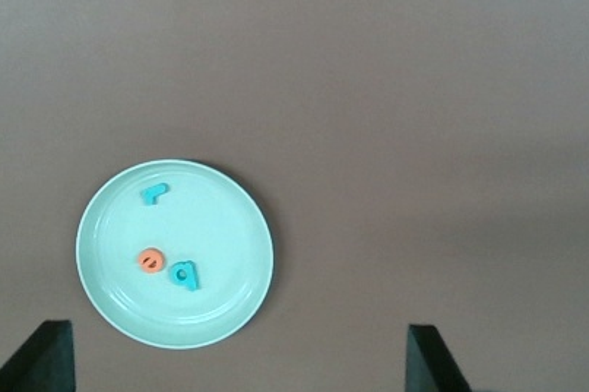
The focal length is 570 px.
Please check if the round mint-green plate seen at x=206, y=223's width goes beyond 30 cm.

No.

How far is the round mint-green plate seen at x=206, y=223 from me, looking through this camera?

Around 578 mm.

